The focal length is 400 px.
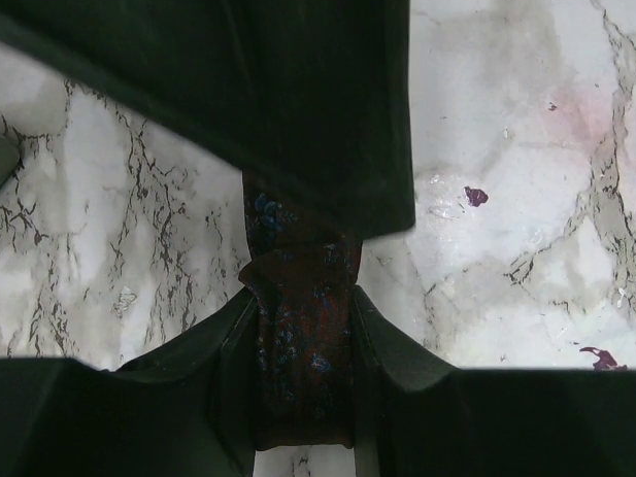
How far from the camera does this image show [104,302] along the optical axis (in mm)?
154

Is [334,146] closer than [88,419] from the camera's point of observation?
No

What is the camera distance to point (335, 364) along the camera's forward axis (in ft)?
0.366

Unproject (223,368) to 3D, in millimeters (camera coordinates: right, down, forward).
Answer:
(-20, 28, 85)

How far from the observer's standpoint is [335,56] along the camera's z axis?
0.203ft

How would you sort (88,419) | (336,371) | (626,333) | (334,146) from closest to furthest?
(88,419) → (334,146) → (336,371) → (626,333)

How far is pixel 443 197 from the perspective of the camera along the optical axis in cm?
15.8

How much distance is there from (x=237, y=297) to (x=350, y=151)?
7.0cm

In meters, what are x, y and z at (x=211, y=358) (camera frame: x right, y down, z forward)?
(-0.021, 0.024, 0.080)

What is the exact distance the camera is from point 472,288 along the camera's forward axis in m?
0.153

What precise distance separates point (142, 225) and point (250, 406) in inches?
3.29

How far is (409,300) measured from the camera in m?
0.153

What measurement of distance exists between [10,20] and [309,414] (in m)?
0.105

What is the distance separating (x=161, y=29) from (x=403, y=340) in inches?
2.95

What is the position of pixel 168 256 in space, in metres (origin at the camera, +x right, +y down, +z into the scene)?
(-0.057, 0.007, 0.156)

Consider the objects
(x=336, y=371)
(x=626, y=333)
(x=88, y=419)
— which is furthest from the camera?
(x=626, y=333)

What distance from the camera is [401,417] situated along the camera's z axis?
50 millimetres

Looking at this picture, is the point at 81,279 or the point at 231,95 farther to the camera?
the point at 81,279

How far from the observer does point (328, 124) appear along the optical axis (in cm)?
6.7

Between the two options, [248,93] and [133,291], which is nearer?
[248,93]

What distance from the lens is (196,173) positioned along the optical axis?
16.0 centimetres

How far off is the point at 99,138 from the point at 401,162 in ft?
0.455

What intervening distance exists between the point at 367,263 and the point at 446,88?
7.8 cm
